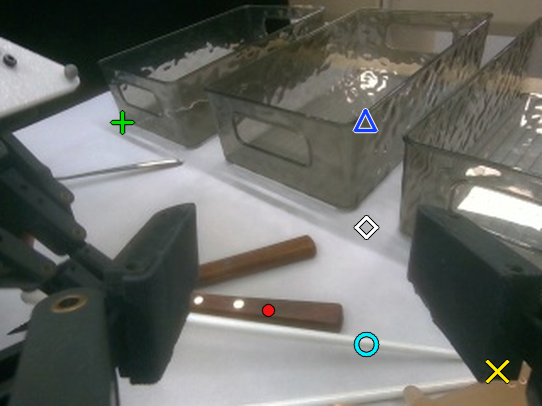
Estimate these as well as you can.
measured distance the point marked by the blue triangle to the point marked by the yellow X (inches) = 7.9
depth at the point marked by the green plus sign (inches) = 18.8
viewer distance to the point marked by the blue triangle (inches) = 9.8
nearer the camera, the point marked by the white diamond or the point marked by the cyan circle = point marked by the cyan circle
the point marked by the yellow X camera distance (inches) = 2.7
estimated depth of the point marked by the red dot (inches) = 8.5
